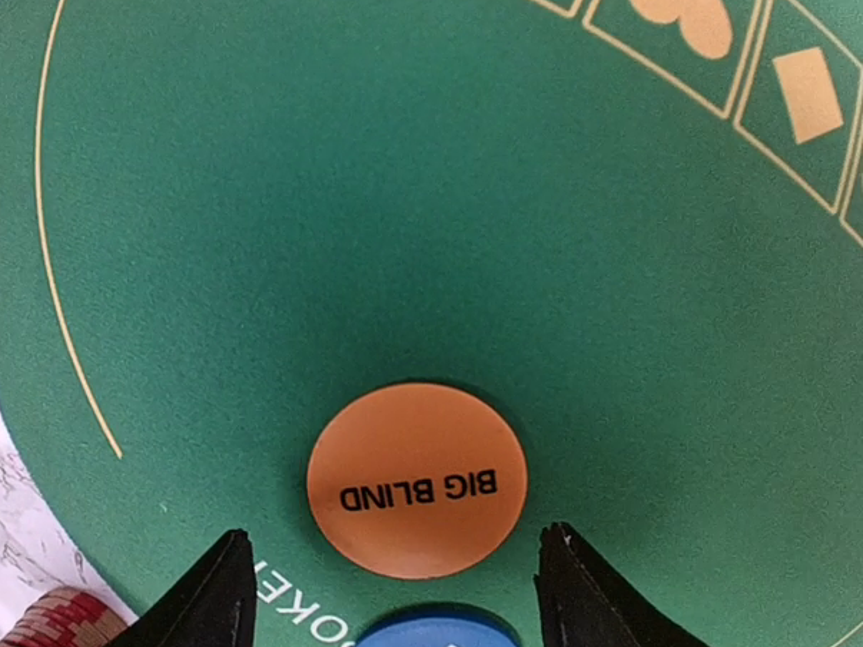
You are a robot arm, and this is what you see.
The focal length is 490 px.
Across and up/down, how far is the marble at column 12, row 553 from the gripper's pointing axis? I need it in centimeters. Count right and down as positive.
[-13.0, 3.9]
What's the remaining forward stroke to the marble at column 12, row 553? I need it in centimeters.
0.8
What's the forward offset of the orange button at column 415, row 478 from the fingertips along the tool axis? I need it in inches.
0.6
